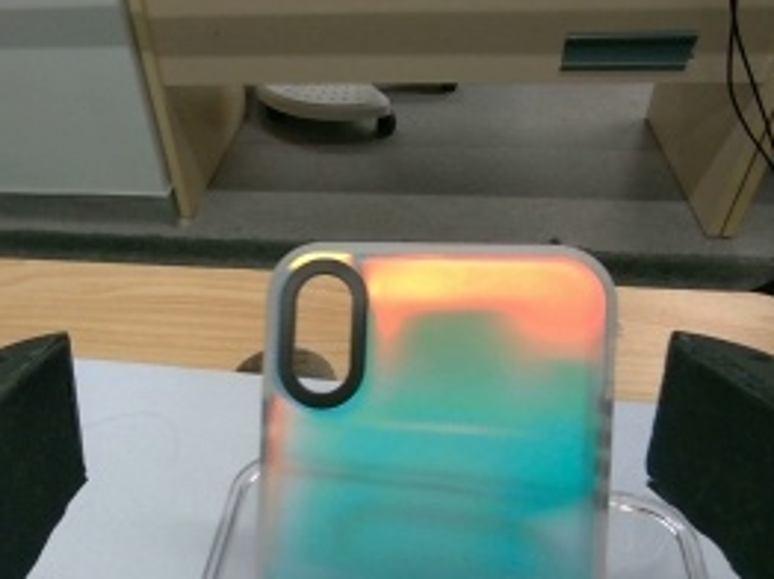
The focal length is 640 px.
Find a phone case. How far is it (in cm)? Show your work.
Pixel: (432, 503)
Edges: (261, 459), (607, 459)
Apparent size = 607 - 261 = 346 px
True size ≈ 7.3 cm
Depth = focal length · true size / apparent size = 640 · 7.3 / 346 = 13.5 cm
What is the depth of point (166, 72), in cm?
131.2
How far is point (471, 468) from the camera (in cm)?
13.5
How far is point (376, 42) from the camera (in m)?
1.197
